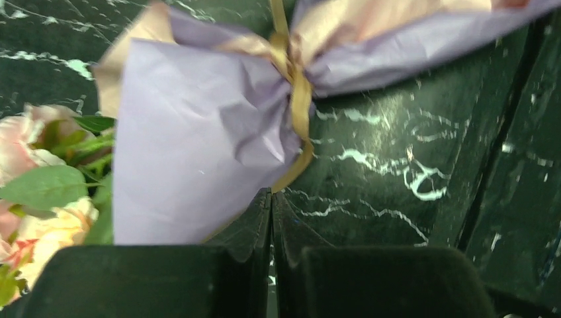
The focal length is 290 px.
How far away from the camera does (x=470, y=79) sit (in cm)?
22.9

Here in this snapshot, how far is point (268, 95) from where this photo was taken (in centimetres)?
17.0

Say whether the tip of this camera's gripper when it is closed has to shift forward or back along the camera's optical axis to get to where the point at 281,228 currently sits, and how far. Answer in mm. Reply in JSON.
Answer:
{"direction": "back", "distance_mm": 58}

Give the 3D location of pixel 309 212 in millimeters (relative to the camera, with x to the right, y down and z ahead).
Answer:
(29, 43, 246)

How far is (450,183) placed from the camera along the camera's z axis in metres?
0.234

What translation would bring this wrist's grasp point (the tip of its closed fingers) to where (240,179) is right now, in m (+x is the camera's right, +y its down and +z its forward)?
(-0.017, -0.008, 0.009)

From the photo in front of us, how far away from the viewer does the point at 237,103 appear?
0.153 meters

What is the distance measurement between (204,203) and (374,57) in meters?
0.132

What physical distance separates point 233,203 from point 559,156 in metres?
0.259

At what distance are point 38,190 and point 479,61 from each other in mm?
339

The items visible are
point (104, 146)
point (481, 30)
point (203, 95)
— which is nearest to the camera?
point (203, 95)

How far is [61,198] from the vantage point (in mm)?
191

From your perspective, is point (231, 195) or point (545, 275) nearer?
point (231, 195)

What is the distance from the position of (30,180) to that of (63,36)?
158mm

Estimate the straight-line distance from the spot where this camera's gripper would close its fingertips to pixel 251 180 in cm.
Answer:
1.8

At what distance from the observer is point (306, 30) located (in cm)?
17.2

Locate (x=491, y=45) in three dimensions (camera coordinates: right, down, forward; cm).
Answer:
(17.4, -9.4, 22.8)

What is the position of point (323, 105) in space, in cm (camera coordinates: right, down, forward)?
(4.1, -4.8, 24.3)

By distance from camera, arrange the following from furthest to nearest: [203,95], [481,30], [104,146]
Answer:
1. [104,146]
2. [481,30]
3. [203,95]

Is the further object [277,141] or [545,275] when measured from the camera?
[545,275]

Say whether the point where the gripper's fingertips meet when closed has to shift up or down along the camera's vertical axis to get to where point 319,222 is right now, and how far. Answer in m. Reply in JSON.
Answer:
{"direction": "down", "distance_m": 0.035}

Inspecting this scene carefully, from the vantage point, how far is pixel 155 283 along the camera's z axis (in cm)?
3.1

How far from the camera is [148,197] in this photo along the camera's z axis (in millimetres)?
153

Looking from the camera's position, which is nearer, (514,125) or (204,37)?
(204,37)

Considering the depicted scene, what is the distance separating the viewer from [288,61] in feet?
0.577

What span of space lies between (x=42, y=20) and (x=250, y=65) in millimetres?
245

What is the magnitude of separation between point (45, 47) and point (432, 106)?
14.00 inches
